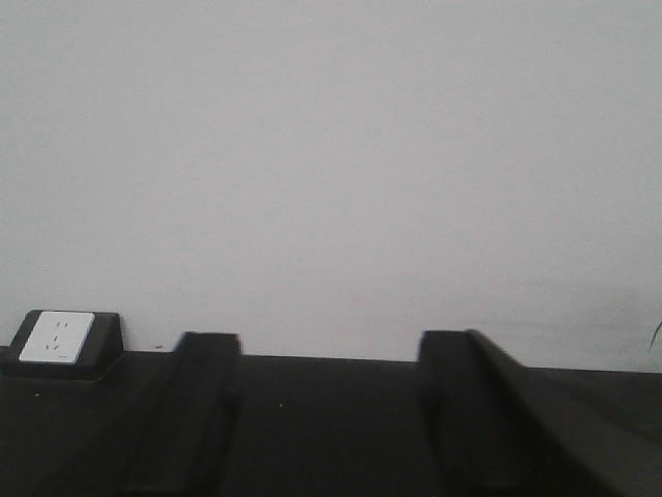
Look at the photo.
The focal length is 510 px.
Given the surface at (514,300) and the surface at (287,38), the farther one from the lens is the surface at (514,300).
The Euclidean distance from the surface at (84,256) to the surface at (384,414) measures 0.513m.
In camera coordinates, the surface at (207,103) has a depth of 0.722m.
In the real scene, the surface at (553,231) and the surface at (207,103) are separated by 0.535m, point to point.
